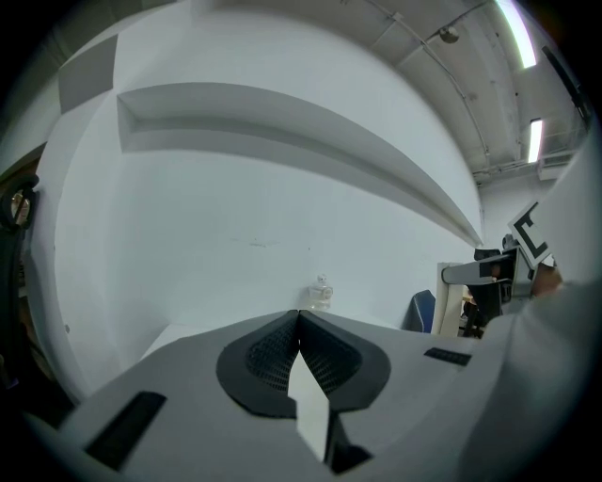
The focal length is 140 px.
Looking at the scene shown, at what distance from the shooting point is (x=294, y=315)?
0.322 feet

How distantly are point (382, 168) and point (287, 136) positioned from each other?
434 mm

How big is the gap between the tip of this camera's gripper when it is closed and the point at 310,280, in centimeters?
34.1

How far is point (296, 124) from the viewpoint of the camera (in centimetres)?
36.7

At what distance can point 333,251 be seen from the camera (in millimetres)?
467

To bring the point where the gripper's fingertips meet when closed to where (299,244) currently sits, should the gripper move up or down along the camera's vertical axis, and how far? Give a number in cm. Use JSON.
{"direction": "up", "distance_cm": 4.6}

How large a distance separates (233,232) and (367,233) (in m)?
0.468

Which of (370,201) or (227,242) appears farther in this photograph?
(370,201)

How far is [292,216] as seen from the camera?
41.6cm

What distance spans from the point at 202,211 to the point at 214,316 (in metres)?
0.298

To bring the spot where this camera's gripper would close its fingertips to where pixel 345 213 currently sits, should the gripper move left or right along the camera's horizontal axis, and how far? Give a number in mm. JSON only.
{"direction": "right", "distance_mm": 159}

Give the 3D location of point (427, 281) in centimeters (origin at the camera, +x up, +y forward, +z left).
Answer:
(-26.7, 73.6, -86.3)

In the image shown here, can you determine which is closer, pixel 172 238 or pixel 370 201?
pixel 172 238

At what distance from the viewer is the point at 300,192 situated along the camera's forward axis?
42.2 cm

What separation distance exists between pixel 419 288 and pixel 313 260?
2.571ft

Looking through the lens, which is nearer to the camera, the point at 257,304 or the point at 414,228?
the point at 257,304

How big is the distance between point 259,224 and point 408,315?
36.78 inches

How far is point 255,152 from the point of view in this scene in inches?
14.59

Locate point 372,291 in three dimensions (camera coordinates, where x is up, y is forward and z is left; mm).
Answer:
(-208, 541, -316)

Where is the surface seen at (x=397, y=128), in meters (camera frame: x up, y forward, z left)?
(0.472, 0.424, -0.412)

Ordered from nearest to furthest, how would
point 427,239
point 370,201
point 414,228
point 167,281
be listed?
point 167,281 < point 370,201 < point 414,228 < point 427,239

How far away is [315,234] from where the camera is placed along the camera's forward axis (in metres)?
0.444

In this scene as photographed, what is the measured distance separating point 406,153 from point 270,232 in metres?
0.602

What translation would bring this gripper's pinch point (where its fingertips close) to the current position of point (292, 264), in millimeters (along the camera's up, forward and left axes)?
(-13, 310, 26)

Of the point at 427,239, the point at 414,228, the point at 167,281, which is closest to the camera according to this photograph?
the point at 167,281

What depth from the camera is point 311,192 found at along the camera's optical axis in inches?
17.12

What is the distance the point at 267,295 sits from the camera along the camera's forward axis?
398mm
